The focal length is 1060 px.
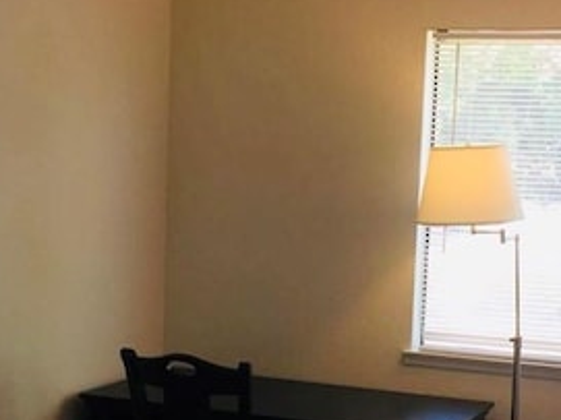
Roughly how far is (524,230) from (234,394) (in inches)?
47.4

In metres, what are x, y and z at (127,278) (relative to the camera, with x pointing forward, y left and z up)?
(3.87, 0.55, -0.25)

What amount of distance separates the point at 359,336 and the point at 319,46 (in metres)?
1.04

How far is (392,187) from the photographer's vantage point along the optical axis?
12.2 ft

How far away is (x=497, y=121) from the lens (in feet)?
11.9

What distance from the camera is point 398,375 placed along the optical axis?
3711 mm

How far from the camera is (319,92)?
12.6ft

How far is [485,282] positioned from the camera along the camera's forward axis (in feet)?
12.1

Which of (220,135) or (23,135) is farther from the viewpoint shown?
(220,135)

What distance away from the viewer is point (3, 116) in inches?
128

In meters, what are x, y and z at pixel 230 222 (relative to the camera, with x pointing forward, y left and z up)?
(3.97, 0.18, -0.05)

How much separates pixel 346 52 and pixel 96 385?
145 centimetres

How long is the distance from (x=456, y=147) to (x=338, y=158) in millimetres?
630

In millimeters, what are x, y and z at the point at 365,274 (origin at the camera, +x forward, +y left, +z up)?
(3773, -303, -228)

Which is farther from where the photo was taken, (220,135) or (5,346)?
(220,135)

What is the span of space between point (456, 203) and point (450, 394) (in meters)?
0.77

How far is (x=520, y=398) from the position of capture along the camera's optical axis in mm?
3510

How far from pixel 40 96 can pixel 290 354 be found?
1.26 m

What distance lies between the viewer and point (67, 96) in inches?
139

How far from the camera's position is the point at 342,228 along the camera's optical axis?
3.81 m
